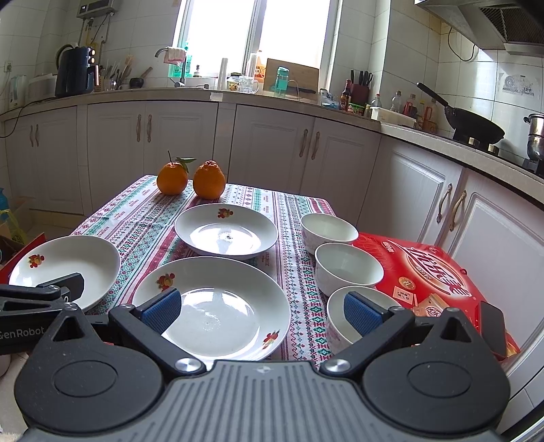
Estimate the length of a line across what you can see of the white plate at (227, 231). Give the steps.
Real size ≈ 18.1 cm
Edges: (174, 225), (277, 237)
Size in pixels = √((277 − 174)² + (237 − 225)²) = 104 px
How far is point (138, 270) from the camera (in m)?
0.344
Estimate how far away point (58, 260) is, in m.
0.301
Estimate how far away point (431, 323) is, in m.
0.076
